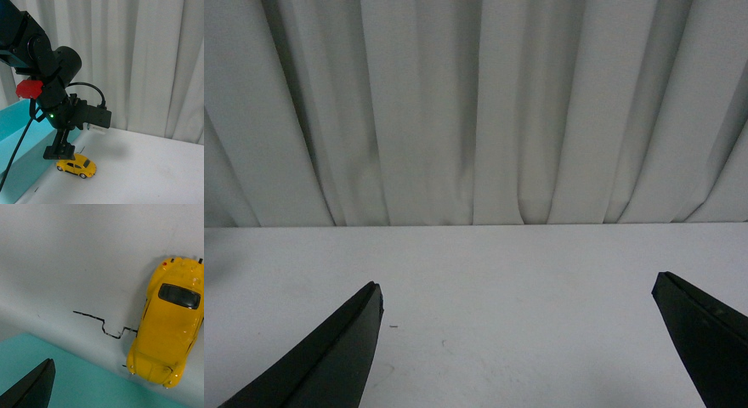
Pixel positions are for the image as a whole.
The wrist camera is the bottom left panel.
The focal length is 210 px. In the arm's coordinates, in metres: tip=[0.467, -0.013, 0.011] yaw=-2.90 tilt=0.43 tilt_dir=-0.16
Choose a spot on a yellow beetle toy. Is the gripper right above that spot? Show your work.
Yellow beetle toy: pixel (174, 323)
Going straight down, the gripper lands at: (154, 328)
Gap right in the image ≈ 0.013 m
Gap up in the image ≈ 0.005 m
Image right, in the arm's axes = (cos(yaw), sin(yaw)) = (cos(-2.90), sin(-2.90)) = (-0.971, -0.239)
Image up, in the arm's axes = (-sin(yaw), cos(yaw)) = (0.239, -0.971)
Move = gap right · image right + gap up · image up = 0.013 · (-0.971, -0.239) + 0.005 · (0.239, -0.971) = (-0.011, -0.008) m
Goal = tip + move = (0.467, -0.013) + (-0.011, -0.008) = (0.456, -0.021) m
Distance to move = √((-0.011)² + (-0.008)²) = 0.014 m
Lined up (within 0.02 m)? 0.014 < 0.02, so yes
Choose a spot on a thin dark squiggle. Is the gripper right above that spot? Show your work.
Thin dark squiggle: pixel (101, 325)
Going straight down, the gripper lands at: (154, 328)
Gap right in the image ≈ -0.055 m
Gap up in the image ≈ -0.020 m
Image right, in the arm's axes = (cos(yaw), sin(yaw)) = (cos(-2.90), sin(-2.90)) = (-0.971, -0.239)
Image up, in the arm's axes = (-sin(yaw), cos(yaw)) = (0.239, -0.971)
Move = gap right · image right + gap up · image up = -0.055 · (-0.971, -0.239) + (-0.020) · (0.239, -0.971) = (0.049, 0.033) m
Goal = tip + move = (0.467, -0.013) + (0.049, 0.033) = (0.516, 0.020) m
Distance to move = √(0.049² + 0.033²) = 0.059 m
Lined up (within 0.02 m)? 0.059 ≥ 0.02, so no
